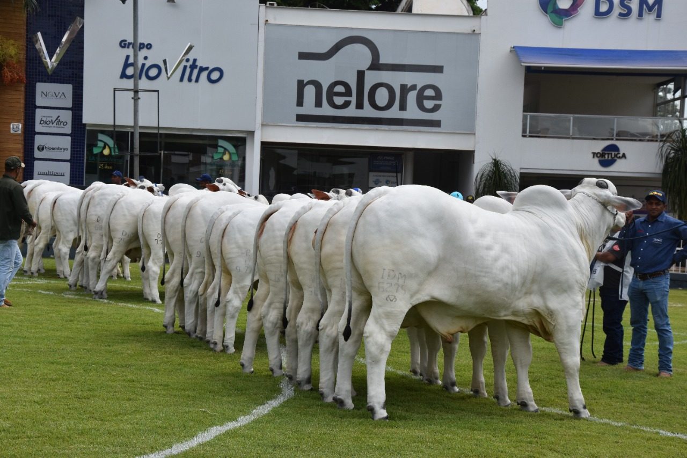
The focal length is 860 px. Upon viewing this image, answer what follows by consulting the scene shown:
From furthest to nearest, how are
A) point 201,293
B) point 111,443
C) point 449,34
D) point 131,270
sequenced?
point 449,34 → point 131,270 → point 201,293 → point 111,443

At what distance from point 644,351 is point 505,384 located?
477 cm

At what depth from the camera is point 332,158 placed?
30.8 metres

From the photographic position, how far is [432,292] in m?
7.31

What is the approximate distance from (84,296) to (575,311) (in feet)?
32.9

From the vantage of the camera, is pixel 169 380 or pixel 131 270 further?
pixel 131 270

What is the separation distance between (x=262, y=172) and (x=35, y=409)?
78.3 feet

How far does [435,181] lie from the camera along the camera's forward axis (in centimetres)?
3300

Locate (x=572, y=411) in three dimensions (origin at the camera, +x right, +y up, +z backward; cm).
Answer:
(208, -166, -786)

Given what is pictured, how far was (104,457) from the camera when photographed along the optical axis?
5.83 m

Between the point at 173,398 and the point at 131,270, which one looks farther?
the point at 131,270

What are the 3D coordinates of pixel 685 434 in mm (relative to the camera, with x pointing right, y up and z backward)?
(2916, -1750, -7363)

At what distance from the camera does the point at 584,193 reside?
8.61 metres

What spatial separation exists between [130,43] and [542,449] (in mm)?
25139

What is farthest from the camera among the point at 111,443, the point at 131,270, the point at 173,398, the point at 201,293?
the point at 131,270

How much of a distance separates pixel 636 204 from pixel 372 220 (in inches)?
115

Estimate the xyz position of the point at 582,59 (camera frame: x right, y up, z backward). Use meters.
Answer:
(7.71, 5.48, -27.86)

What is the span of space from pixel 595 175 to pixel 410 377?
21737 mm

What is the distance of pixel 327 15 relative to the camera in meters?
29.0

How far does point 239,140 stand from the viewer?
1160 inches

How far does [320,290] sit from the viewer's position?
8.23 metres

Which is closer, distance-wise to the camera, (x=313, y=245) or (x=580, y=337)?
(x=313, y=245)

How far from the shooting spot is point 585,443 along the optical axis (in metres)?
6.76
